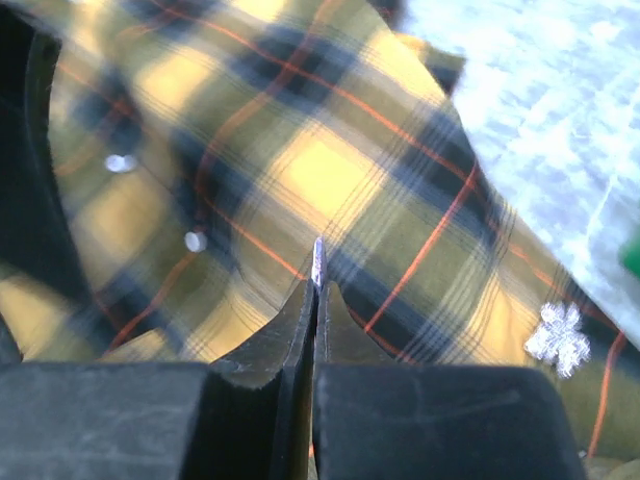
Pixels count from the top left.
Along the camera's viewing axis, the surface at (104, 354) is 0.25 meters out.
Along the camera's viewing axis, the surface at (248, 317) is 0.24 meters out.
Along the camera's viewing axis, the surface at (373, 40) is 0.25 meters out.
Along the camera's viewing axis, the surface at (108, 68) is 0.32 meters out.
